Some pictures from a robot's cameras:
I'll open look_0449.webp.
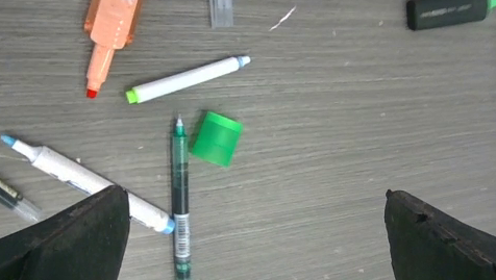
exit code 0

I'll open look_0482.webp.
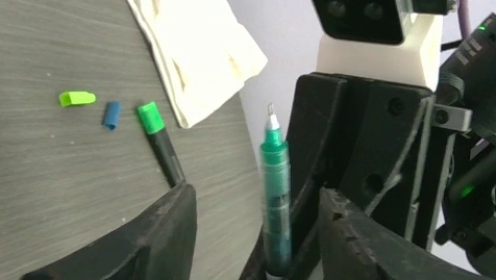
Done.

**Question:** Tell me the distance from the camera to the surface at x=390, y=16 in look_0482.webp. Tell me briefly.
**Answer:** I'd estimate 7.4 inches.

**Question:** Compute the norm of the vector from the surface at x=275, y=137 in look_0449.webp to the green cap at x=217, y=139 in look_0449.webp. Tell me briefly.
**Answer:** It comes to 2.0 inches.

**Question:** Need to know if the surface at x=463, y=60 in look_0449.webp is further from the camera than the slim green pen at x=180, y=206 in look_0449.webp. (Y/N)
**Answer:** Y

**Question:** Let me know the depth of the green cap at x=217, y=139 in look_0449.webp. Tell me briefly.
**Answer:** Its depth is about 11.3 inches.

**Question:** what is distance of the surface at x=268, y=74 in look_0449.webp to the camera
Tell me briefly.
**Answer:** Maybe 12.1 inches.

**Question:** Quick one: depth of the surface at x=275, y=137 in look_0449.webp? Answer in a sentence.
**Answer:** The camera is 12.6 inches from the surface at x=275, y=137 in look_0449.webp.

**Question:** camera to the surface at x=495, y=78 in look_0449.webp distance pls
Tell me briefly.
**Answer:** Roughly 15.6 inches from the viewpoint.

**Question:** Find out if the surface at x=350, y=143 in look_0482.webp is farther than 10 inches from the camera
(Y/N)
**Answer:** N

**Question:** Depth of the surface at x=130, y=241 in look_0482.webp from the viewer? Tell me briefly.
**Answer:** Its depth is about 3.7 inches.

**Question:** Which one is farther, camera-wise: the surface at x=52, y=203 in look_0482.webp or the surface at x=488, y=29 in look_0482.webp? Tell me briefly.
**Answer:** Probably the surface at x=52, y=203 in look_0482.webp.

